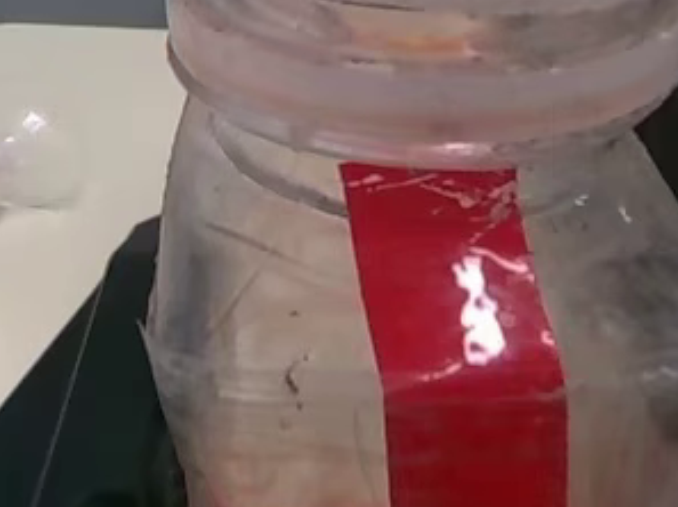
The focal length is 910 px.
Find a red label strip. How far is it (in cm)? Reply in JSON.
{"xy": [469, 364], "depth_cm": 5.7}
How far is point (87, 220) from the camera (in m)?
0.41
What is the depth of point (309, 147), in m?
0.06
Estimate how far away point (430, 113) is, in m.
0.06
